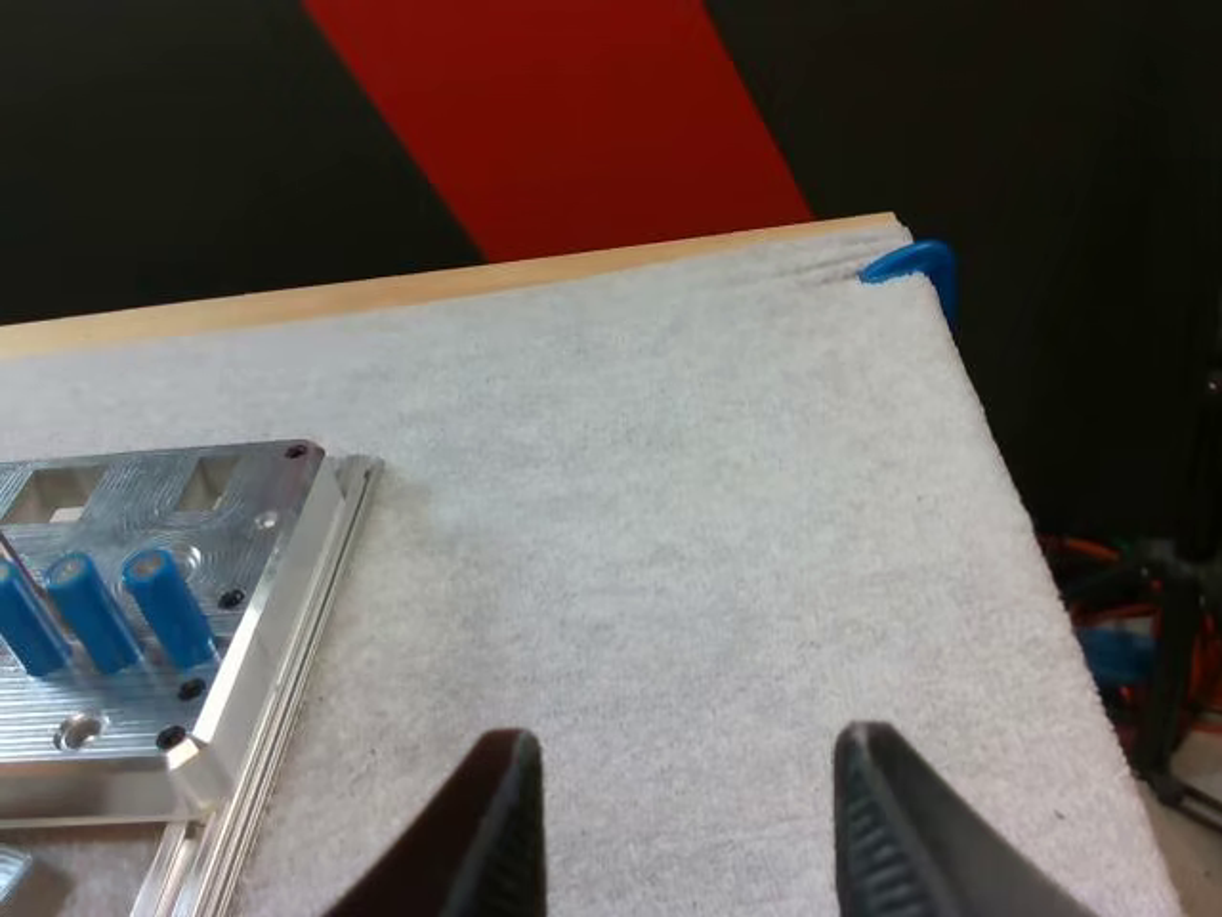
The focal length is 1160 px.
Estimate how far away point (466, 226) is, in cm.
109.6
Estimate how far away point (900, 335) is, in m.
0.644
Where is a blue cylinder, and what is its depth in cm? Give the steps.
Position in the image: (79, 591)
Edges: (59, 561), (124, 665)
Span in the image = sqrt((124 - 59)**2 + (665 - 561)**2) = 123 px
True span ~ 4.8 cm
Distance from the camera = focal length * true span / span in the image = 1160 * 4.8 / 123 = 45.3 cm
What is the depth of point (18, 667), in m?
0.458
